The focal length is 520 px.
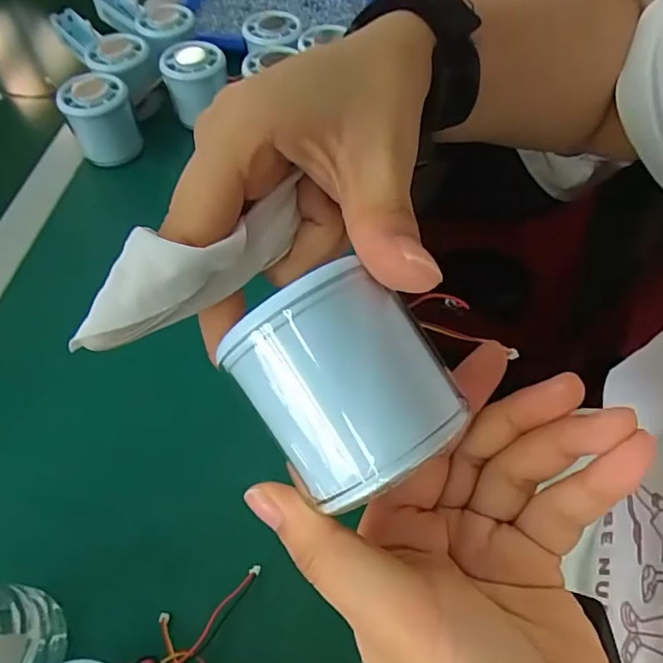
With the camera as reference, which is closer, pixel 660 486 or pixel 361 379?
pixel 361 379

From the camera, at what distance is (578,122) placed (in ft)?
1.03

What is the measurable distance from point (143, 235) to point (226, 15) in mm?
589

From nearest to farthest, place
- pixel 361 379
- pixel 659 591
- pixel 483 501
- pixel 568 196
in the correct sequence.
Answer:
pixel 361 379 < pixel 483 501 < pixel 659 591 < pixel 568 196

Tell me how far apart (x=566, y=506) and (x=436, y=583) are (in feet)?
0.18

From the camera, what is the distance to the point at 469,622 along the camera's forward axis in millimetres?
138

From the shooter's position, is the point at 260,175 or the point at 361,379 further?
the point at 260,175

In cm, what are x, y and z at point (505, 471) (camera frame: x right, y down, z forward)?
(6.1, 4.9, 18.2)

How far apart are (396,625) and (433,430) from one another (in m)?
0.05

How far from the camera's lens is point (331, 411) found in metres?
0.14

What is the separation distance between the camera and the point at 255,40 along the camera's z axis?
0.49m

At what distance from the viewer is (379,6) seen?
0.20 metres

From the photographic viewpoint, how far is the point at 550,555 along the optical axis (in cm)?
17.5

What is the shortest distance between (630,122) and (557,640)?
10.44 inches

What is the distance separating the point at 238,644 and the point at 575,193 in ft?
2.16

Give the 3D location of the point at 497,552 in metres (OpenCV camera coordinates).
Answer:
(0.056, 0.075, 0.177)

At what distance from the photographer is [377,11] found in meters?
0.20

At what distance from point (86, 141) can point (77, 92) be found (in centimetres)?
3.9

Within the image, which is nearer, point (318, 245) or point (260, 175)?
point (260, 175)

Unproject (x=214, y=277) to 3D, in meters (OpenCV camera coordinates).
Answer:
(-0.035, -0.016, 0.158)

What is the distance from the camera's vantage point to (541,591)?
0.563 feet

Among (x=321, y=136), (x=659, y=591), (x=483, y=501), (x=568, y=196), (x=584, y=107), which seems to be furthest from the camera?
(x=568, y=196)

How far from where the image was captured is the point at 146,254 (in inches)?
5.84
